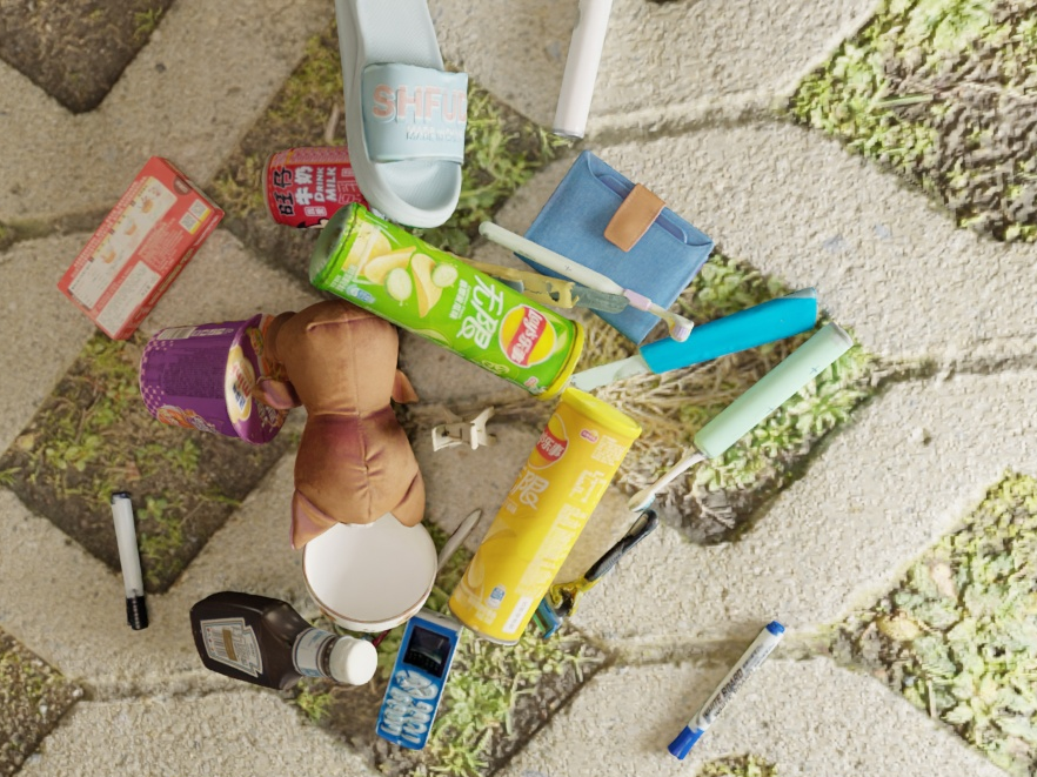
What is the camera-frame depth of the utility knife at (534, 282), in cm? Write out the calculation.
Edge pixels: (464, 262), (627, 299)
Real span parallel to the image plane ≈ 13.6 cm
Span in the image = √((627 − 464)² + (299 − 262)²) = 167 px
Focal length ≈ 1080 px
Distance from the camera = focal length × real span ÷ span in the image = 1080 × 13.6 ÷ 167 = 88.0 cm
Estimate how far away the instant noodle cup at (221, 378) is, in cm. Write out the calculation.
Edge pixels: (146, 408), (285, 409)
Real span parallel to the image plane ≈ 11.8 cm
Span in the image = √((285 − 146)² + (409 − 408)²) = 139 px
Distance from the camera = focal length × real span ÷ span in the image = 1080 × 11.8 ÷ 139 = 91.7 cm
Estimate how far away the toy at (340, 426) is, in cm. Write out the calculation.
Edge pixels: (319, 301), (367, 523)
Real span parallel to the image plane ≈ 18.8 cm
Span in the image = √((367 − 319)² + (523 − 301)²) = 227 px
Distance from the camera = focal length × real span ÷ span in the image = 1080 × 18.8 ÷ 227 = 89.4 cm
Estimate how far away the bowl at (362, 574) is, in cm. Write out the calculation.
Edge pixels: (303, 570), (438, 570)
Real span parallel to the image plane ≈ 11.6 cm
Span in the image = 438 − 303 = 135 px
Distance from the camera = focal length × real span ÷ span in the image = 1080 × 11.6 ÷ 135 = 92.8 cm
